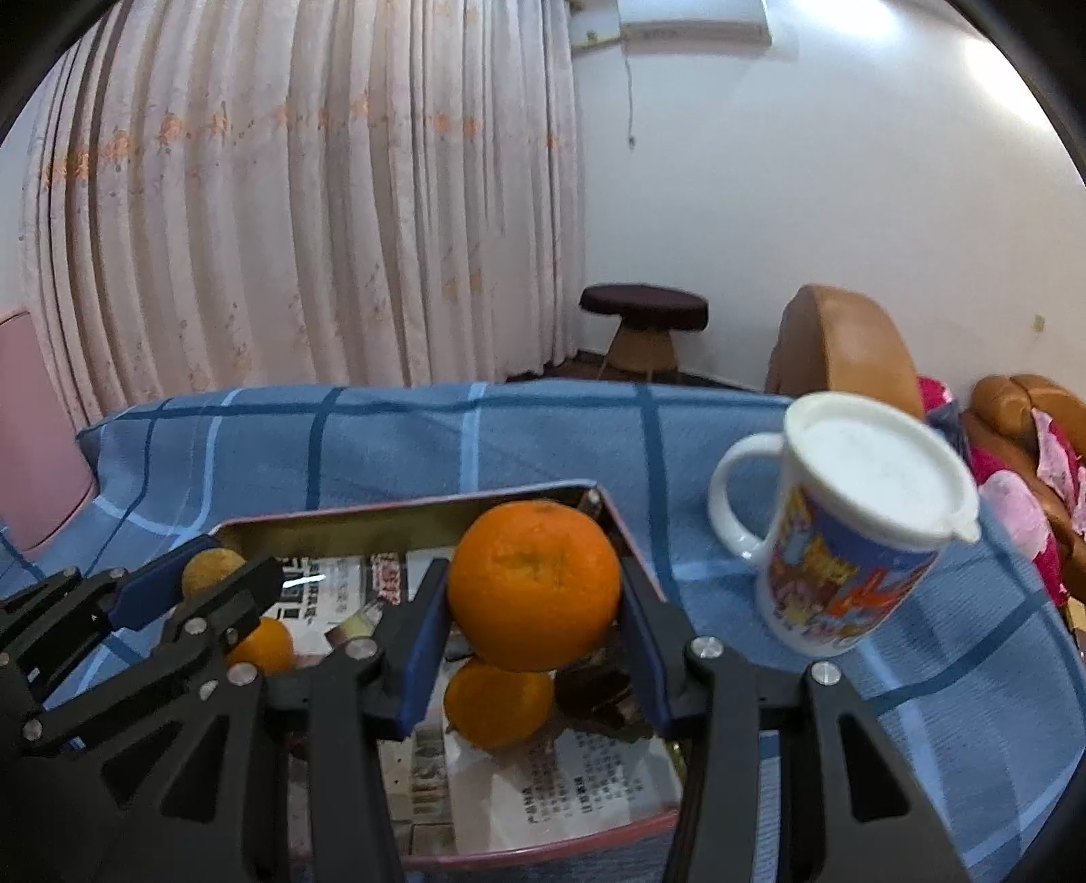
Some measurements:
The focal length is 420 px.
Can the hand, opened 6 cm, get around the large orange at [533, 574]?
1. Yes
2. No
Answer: 1
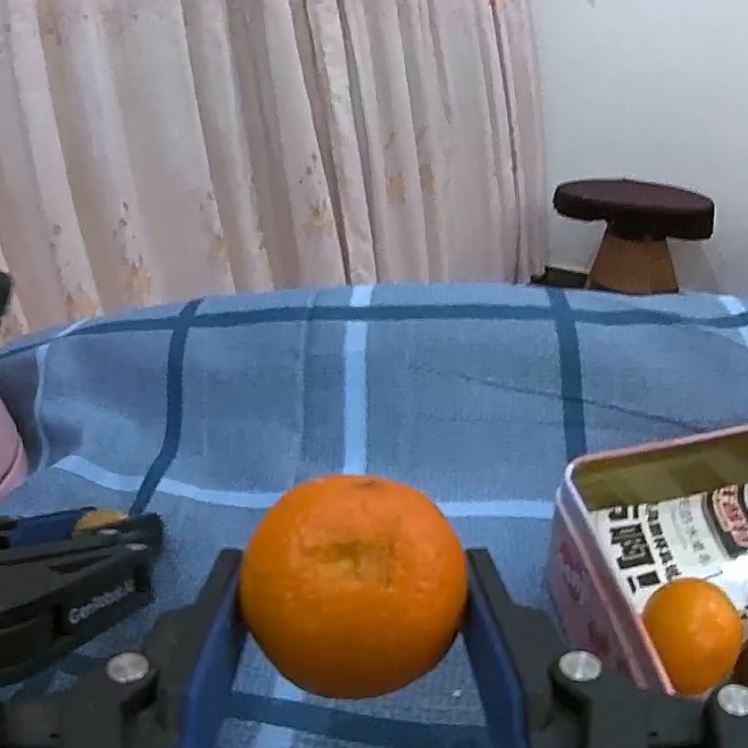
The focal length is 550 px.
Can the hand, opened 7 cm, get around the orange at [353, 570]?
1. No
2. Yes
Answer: 2
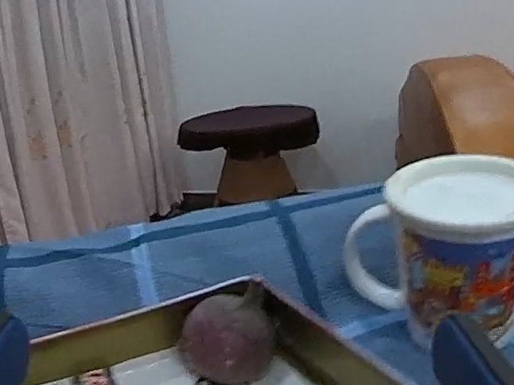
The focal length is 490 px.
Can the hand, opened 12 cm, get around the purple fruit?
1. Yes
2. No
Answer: 1
